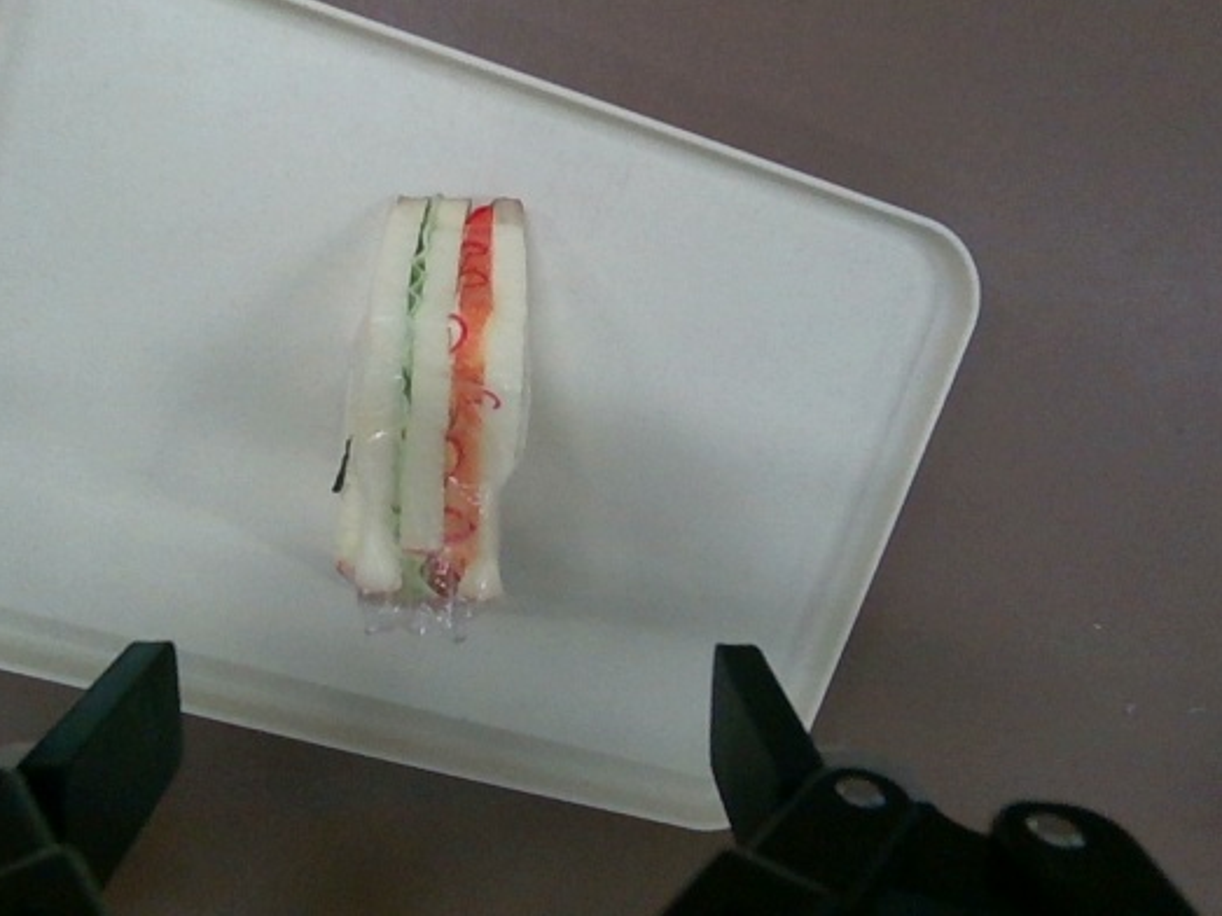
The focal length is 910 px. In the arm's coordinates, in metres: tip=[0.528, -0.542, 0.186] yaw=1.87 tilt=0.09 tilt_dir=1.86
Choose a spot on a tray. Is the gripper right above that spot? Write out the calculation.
Tray: at (117, 262)
Going straight down, the gripper lands at: (445, 502)
Gap right in the picture ≈ -0.113 m
Gap up in the picture ≈ 0.064 m
Picture right, in the arm's axes = (cos(yaw), sin(yaw)) = (cos(1.87), sin(1.87)) = (-0.295, 0.956)
Picture up, in the arm's axes = (-sin(yaw), cos(yaw)) = (-0.956, -0.295)
Move = gap right · picture right + gap up · picture up = -0.113 · (-0.295, 0.956) + 0.064 · (-0.956, -0.295) = (-0.028, -0.127) m
Goal = tip + move = (0.528, -0.542) + (-0.028, -0.127) = (0.500, -0.669) m
Length of the move = √((-0.028)² + (-0.127)²) = 0.130 m
Lined up (within 0.02 m)? 0.130 ≥ 0.02, so no
